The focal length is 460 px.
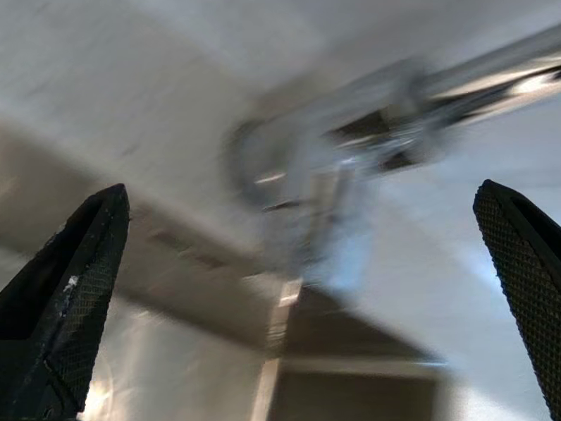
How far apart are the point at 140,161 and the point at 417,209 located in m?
0.22

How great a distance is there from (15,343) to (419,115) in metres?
0.15

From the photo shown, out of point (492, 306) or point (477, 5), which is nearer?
point (477, 5)

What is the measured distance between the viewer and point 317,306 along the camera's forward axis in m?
0.33

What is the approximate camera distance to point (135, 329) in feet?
1.44

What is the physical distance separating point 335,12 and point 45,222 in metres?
0.21

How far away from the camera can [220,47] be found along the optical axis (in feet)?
0.78

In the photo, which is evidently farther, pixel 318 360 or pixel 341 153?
pixel 318 360

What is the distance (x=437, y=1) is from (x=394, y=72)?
53 mm

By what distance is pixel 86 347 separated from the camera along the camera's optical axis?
0.288ft

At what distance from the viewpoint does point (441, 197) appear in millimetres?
336

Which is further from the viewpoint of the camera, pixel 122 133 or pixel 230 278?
pixel 230 278

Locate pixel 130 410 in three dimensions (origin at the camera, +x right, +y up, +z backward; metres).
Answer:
(-0.141, -0.188, -0.424)

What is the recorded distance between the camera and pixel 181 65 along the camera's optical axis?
0.764 ft

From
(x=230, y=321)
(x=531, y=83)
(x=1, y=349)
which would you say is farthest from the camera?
(x=230, y=321)

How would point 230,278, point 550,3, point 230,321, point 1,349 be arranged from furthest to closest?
point 230,321
point 230,278
point 550,3
point 1,349

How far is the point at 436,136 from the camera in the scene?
0.18m

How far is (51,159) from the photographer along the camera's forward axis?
0.20 metres

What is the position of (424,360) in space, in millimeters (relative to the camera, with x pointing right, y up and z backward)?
(120, -125, -384)

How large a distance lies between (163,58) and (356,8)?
0.312 feet

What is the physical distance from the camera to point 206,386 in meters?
0.48

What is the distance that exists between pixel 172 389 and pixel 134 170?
315mm

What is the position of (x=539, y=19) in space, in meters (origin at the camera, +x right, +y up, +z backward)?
(0.112, 0.083, -0.203)
